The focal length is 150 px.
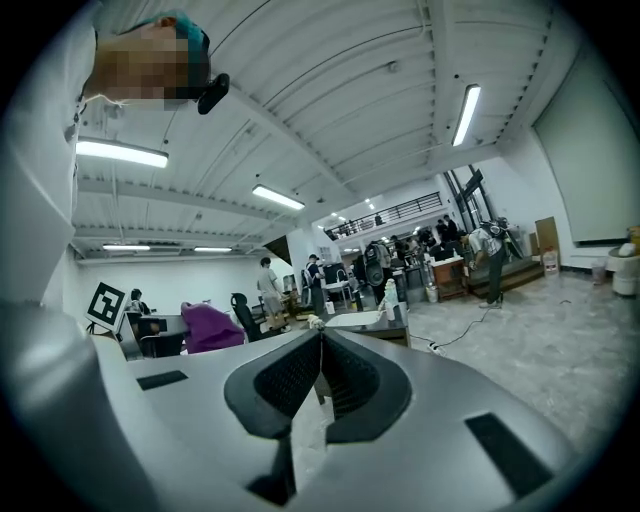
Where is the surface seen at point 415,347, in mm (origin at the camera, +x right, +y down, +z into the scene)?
(1122, 1092, 1464)

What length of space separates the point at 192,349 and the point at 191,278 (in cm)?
535.1

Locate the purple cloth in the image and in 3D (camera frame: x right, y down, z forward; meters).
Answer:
[210,327], at (-0.175, 0.114, 0.195)

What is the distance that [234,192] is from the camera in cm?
240.0

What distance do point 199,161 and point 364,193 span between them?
10.686ft

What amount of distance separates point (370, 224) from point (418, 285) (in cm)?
260.1

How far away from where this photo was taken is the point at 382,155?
7.544 feet

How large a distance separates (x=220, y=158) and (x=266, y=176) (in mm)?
802

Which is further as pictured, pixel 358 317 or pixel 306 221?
pixel 306 221

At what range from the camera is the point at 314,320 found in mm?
1080

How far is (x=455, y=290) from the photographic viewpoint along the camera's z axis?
95.36 inches

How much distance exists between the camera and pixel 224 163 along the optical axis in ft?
5.560

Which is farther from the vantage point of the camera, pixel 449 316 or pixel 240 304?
pixel 449 316

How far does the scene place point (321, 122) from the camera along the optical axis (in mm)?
1488

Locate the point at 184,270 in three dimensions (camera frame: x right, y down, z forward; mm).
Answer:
(-4222, 462, 3748)

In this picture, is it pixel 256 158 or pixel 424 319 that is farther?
pixel 424 319

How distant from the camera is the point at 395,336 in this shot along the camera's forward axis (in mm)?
772

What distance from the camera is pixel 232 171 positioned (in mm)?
1904
